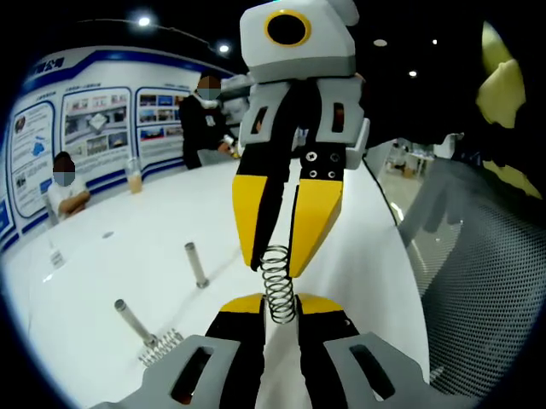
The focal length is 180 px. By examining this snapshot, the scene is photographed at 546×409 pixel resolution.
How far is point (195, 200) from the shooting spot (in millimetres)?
507

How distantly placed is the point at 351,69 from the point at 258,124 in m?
0.076

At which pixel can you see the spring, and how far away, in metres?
(277, 281), 0.087 metres

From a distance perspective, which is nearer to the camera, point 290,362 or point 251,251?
point 251,251

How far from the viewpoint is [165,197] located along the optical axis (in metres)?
0.566

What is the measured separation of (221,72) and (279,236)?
3.627m

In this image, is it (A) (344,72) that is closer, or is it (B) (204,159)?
(A) (344,72)

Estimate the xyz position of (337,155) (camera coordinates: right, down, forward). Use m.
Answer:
(0.029, -0.026, 0.082)

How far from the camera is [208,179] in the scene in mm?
803

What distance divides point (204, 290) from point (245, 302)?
124 millimetres

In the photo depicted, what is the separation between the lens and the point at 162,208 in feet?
1.493

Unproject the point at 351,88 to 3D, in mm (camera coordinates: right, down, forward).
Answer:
(48, -79, 91)

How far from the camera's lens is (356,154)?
84 millimetres

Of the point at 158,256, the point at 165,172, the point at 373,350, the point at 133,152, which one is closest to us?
the point at 373,350

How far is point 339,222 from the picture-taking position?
1.107 ft

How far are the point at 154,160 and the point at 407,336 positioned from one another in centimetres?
257.8

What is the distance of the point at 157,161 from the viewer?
6.338ft

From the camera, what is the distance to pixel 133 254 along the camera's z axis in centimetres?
24.0
